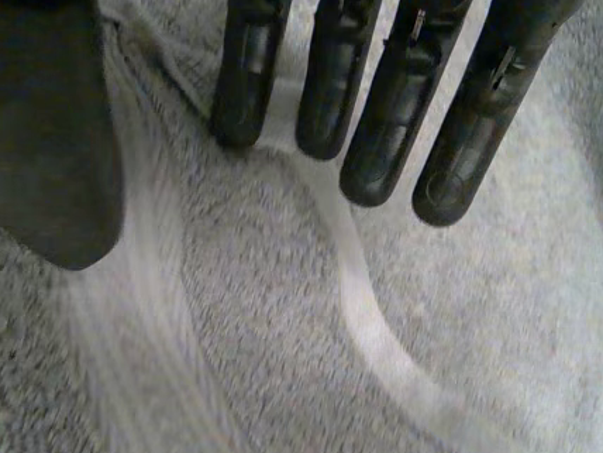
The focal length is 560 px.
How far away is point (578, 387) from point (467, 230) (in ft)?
0.345

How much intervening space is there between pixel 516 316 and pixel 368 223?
0.094m

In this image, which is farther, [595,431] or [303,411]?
[595,431]

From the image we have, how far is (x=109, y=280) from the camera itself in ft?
0.452

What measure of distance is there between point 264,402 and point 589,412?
0.192 m

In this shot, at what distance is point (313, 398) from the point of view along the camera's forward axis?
0.568ft

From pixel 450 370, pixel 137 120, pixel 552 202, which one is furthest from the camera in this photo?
pixel 552 202

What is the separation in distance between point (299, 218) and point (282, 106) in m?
0.036

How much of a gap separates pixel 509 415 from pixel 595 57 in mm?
180

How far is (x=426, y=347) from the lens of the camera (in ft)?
0.691

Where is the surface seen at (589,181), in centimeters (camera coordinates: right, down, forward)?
(15.1, -2.3, 30.0)

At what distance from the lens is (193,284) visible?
0.153 m

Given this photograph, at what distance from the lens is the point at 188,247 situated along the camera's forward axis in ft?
0.503

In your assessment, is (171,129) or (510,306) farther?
(510,306)

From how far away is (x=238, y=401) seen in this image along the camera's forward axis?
0.157m

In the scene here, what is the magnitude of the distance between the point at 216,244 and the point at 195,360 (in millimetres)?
33

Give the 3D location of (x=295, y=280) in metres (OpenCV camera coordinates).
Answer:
(-0.002, 0.017, 0.175)

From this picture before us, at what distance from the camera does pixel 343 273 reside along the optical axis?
187 millimetres

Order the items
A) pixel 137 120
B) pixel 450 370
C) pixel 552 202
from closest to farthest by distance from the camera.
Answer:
pixel 137 120 < pixel 450 370 < pixel 552 202

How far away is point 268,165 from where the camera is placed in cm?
17.5

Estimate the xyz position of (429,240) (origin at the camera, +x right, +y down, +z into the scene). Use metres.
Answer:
(0.049, 0.006, 0.219)

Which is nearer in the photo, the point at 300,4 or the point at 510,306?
the point at 300,4

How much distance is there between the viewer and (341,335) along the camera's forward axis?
18.3 centimetres
